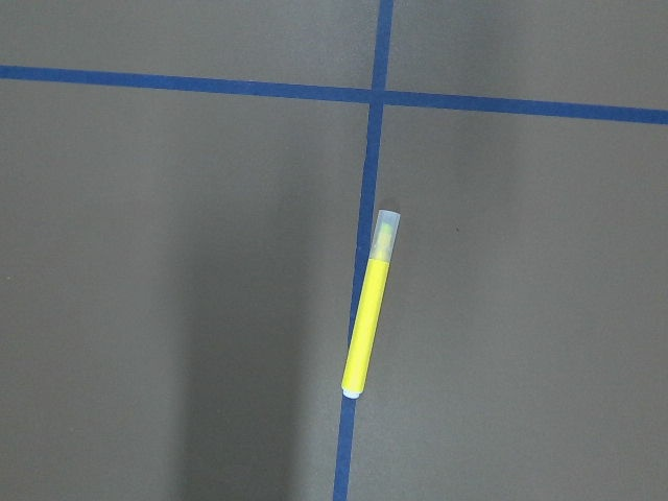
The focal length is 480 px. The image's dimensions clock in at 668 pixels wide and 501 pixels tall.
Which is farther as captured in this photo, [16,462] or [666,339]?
[16,462]

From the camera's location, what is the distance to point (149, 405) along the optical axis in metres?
0.359

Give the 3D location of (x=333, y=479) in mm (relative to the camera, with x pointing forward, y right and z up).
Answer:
(350, -1, -168)

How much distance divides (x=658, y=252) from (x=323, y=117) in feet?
0.839

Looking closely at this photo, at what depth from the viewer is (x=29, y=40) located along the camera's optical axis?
0.366 metres

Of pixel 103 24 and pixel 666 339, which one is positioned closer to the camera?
pixel 666 339

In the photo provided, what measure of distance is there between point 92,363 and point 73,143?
0.167 metres

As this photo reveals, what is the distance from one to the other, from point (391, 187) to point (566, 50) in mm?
156

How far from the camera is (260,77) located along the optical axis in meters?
0.355

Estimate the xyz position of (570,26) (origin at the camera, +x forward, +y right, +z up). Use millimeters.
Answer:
(341, 168, 158)

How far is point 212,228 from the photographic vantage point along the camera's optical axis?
35.7 centimetres

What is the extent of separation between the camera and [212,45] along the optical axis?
35.7cm

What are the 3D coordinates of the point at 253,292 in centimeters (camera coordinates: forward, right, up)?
(35.5, -6.0, -3.2)

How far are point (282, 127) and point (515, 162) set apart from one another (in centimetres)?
16.9

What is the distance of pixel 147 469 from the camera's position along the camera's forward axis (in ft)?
1.177

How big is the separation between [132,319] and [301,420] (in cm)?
14.6

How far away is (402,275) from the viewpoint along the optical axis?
1.142 ft

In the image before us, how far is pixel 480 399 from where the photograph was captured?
34.4 cm

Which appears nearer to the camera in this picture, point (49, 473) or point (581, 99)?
point (581, 99)

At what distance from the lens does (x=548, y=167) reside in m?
0.342

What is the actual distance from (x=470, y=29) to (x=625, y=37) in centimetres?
10.9
